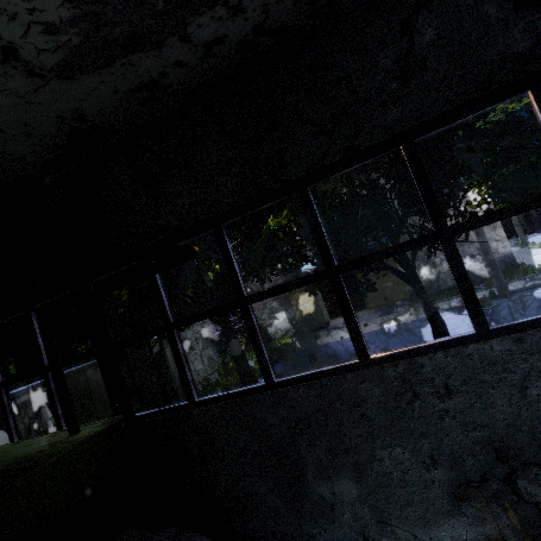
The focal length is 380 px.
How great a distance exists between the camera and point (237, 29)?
4.36 m

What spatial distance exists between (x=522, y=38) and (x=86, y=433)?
252 inches

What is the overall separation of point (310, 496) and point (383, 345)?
43.0ft

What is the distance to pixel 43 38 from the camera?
349 cm

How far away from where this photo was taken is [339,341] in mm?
21480

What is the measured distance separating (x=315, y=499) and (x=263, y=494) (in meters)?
0.72

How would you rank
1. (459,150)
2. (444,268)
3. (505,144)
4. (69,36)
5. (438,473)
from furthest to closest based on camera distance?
(444,268) > (459,150) > (505,144) > (438,473) > (69,36)

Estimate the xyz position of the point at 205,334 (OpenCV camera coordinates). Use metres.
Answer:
(-4.52, 4.27, 25.72)

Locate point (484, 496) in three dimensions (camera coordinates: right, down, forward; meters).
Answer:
(2.31, 2.45, 4.40)

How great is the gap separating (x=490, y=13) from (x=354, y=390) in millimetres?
4418

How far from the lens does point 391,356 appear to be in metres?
4.65

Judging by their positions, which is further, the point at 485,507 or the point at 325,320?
the point at 325,320

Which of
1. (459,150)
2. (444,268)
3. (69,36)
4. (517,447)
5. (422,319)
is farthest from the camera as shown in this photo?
(444,268)

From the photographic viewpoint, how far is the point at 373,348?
17.3m

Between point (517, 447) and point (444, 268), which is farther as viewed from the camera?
point (444, 268)

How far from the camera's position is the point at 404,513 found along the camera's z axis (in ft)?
15.4

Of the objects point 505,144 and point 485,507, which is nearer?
point 485,507

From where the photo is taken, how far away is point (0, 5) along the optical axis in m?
3.01

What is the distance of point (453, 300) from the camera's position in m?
22.4

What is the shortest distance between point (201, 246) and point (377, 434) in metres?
6.80

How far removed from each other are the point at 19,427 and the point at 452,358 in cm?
1455

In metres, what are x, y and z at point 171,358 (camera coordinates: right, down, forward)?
(-5.73, 4.99, 21.74)

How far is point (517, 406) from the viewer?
4.23m
